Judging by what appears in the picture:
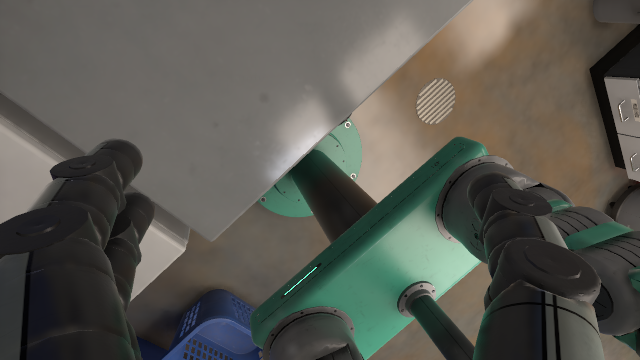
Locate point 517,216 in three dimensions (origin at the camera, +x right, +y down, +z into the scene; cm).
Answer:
(6.1, 1.1, 9.7)

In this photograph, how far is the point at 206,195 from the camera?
1.501 ft

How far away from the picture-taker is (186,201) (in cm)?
45.2

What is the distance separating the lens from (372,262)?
58.1cm

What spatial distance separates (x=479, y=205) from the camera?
11.8 cm

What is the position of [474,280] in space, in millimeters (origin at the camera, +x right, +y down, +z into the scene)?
(1023, 665, 2061)

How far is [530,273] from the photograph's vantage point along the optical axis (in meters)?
0.073

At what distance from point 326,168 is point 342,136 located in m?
0.372

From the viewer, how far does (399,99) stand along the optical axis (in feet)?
4.690

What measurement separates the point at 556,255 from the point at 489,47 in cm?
170.0

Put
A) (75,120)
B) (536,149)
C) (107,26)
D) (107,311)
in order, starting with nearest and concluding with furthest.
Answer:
(107,311) < (107,26) < (75,120) < (536,149)

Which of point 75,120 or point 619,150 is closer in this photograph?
point 75,120

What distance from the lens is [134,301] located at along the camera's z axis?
1.409 m

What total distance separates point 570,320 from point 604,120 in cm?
246.5

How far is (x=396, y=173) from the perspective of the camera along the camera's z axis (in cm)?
157.2

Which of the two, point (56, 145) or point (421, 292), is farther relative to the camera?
point (421, 292)

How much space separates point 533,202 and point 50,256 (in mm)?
130

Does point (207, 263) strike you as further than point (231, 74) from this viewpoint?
Yes

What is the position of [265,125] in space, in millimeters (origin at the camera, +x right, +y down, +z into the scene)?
(-78, -78, 446)

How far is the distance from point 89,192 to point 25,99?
1.314ft

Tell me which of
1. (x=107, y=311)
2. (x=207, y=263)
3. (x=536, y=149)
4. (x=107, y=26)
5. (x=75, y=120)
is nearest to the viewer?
(x=107, y=311)

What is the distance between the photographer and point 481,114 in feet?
5.228

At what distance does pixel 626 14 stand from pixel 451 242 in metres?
1.666
